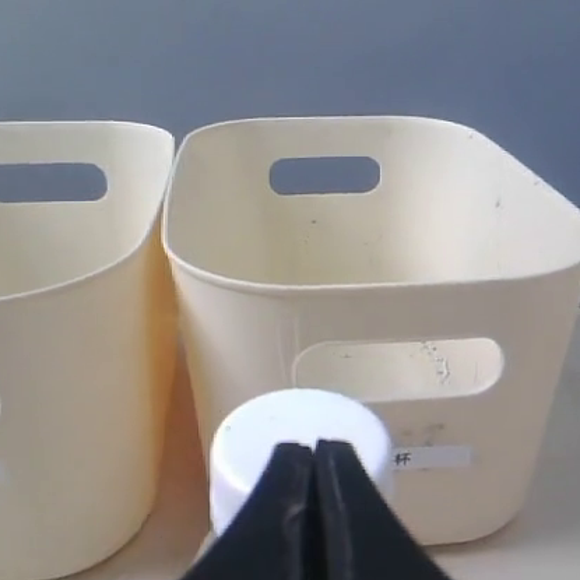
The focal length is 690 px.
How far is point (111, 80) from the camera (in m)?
0.73
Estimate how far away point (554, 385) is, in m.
0.29
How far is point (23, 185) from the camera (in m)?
0.74
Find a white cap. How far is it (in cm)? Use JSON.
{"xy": [290, 415], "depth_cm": 15.4}
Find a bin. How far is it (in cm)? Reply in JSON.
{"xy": [418, 294], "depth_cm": 23.6}
